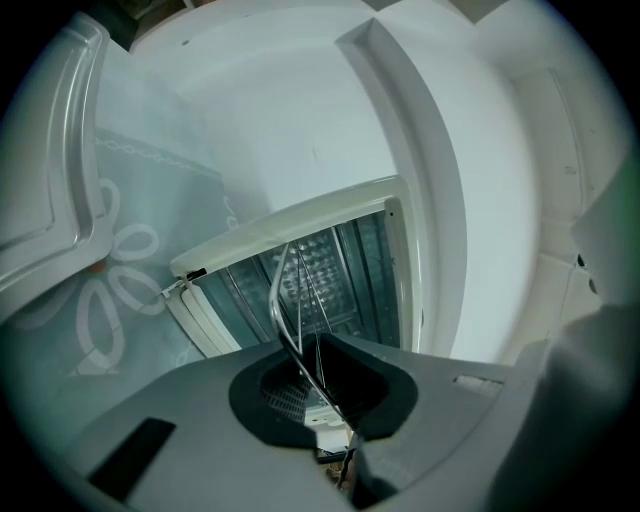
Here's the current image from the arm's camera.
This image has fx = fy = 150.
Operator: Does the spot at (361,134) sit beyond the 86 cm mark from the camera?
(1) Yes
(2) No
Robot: (2)
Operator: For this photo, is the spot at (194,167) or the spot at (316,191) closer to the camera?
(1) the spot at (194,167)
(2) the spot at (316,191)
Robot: (1)
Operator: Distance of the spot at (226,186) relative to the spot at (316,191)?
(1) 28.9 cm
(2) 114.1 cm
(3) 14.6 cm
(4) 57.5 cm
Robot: (1)
